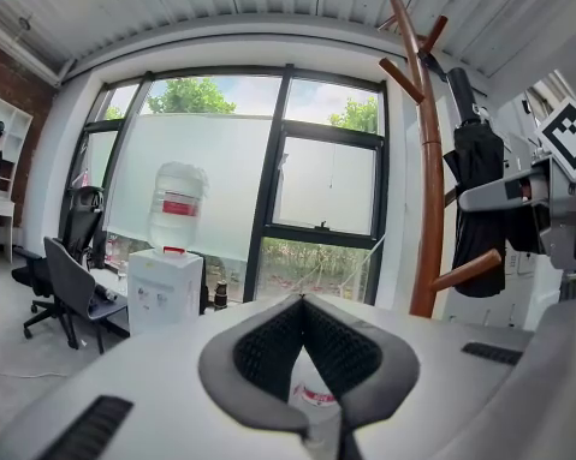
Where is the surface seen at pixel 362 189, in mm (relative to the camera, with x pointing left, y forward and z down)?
(-576, 1309, -310)

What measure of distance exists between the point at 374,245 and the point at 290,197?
73.4 centimetres

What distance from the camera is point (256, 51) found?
113.8 cm

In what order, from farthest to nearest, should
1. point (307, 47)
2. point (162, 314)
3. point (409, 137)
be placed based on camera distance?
1. point (307, 47)
2. point (409, 137)
3. point (162, 314)

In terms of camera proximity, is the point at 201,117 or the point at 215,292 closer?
the point at 215,292

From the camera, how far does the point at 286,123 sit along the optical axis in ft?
4.219

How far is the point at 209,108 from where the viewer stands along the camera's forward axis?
138.1cm

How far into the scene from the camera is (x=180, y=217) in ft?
2.688

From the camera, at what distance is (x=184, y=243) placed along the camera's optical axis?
86.4 centimetres

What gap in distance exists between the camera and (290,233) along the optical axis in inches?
51.59

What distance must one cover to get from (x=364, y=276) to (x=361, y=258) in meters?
0.151

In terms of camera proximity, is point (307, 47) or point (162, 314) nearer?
point (162, 314)

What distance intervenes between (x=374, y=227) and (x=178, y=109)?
6.790 ft

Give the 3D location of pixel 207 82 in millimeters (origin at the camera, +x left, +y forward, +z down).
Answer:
(831, 1385, -1438)

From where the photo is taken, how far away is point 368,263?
53.10 inches

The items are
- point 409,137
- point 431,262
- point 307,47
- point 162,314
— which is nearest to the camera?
point 431,262

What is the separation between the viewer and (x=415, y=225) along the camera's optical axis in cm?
88.4

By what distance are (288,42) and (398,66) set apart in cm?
95.4

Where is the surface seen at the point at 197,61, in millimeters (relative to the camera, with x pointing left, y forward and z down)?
(944, 1272, -1644)

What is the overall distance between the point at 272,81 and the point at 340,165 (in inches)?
41.12

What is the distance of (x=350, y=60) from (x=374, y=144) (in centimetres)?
79.4

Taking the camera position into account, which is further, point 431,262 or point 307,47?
point 307,47

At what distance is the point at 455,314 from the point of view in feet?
1.935
